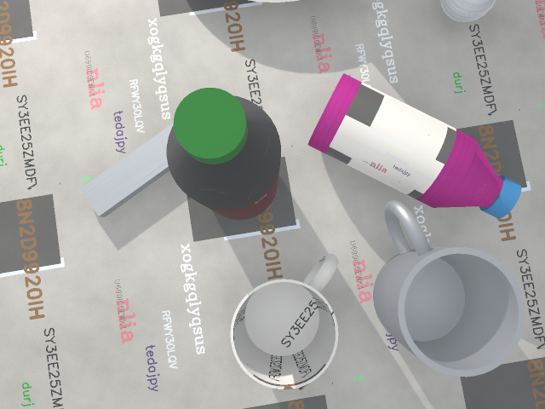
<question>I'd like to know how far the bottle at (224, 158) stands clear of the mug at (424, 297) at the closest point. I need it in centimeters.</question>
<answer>8.0</answer>
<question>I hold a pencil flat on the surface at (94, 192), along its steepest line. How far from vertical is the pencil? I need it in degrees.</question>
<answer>90</answer>
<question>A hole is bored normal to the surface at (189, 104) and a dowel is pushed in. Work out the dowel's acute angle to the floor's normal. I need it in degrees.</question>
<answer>0</answer>
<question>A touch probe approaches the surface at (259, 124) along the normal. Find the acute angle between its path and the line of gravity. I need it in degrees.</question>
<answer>64</answer>
